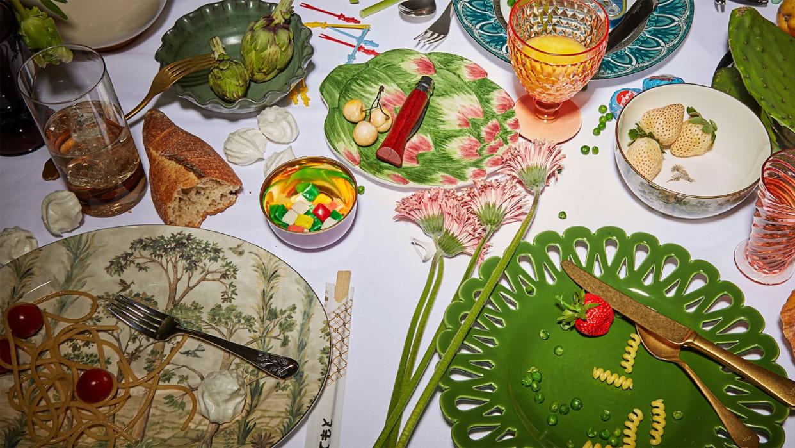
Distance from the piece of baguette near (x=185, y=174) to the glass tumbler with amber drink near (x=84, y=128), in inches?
approx. 4.0 inches
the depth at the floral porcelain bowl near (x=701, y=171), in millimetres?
approx. 812 millimetres
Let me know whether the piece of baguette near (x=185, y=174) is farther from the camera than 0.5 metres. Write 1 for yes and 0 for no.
1
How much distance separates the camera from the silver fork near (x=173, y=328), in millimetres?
approx. 729 millimetres
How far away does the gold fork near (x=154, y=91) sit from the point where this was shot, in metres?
approx. 0.837 metres
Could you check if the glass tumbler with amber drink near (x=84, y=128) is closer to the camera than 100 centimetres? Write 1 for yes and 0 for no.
1
